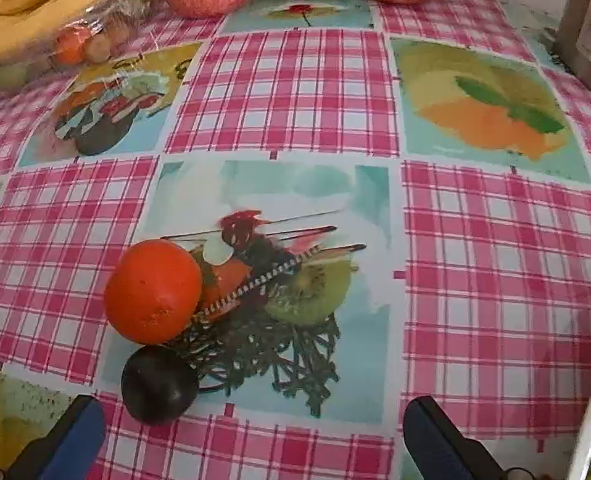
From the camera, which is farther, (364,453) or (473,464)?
(364,453)

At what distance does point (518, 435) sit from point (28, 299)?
23.0 centimetres

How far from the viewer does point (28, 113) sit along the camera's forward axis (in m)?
0.242

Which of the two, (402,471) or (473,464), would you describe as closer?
(473,464)

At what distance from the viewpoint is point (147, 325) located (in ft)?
0.385

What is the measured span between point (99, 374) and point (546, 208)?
220 millimetres

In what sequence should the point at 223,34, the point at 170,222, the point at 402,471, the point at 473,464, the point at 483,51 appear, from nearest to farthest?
the point at 473,464, the point at 402,471, the point at 170,222, the point at 483,51, the point at 223,34

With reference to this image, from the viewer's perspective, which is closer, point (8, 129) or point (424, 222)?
point (424, 222)

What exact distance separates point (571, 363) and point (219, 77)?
9.49 inches

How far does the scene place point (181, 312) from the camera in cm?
12.1

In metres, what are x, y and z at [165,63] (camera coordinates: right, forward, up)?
(-0.088, 0.240, 0.130)

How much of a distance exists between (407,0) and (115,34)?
0.776ft

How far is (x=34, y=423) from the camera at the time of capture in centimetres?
12.4

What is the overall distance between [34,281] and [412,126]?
0.212 metres

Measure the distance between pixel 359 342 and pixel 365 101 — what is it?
12.9 centimetres

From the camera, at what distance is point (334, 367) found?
131 mm

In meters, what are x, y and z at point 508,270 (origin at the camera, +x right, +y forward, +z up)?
(0.091, 0.143, -0.010)

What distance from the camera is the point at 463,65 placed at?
21.3 centimetres

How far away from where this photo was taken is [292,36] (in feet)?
0.785

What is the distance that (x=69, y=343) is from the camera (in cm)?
14.3

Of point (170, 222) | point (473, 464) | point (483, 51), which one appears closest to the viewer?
point (473, 464)

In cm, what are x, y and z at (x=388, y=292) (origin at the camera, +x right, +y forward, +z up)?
(3.6, 14.3, -2.0)

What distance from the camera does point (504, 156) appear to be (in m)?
0.173
